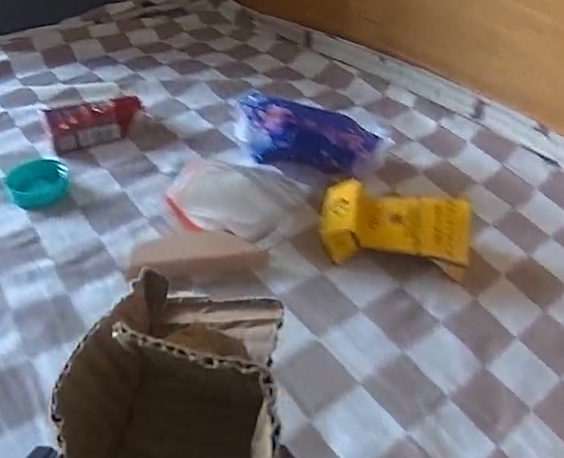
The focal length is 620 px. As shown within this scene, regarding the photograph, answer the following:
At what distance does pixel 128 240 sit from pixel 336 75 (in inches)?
13.45

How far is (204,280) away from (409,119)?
0.296 m

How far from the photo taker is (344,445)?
0.963 feet

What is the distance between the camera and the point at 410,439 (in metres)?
0.299

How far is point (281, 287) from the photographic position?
385 millimetres

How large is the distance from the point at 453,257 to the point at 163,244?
0.185 m

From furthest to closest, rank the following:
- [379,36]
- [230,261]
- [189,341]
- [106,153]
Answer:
[379,36] → [106,153] → [230,261] → [189,341]

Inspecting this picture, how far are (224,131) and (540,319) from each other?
309 millimetres

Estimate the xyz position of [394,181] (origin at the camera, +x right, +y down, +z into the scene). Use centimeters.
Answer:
(9.1, -3.9, 49.5)

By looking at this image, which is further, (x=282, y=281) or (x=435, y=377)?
(x=282, y=281)

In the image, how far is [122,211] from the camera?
435mm

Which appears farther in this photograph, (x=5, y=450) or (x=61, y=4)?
(x=61, y=4)

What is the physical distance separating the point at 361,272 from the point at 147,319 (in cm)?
27.5

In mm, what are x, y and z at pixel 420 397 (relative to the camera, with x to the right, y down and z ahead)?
(77, 89, 322)

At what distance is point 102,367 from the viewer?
0.124m

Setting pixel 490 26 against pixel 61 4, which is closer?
pixel 490 26

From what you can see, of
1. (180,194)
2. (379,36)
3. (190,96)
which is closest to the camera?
(180,194)

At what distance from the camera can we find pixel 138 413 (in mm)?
127

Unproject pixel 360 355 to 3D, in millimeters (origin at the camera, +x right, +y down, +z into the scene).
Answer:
(45, 70, 344)

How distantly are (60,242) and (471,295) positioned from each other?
0.277m

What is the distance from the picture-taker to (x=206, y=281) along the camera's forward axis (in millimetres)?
383

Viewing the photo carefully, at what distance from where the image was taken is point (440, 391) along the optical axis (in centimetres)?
32.7

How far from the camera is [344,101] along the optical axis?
610mm
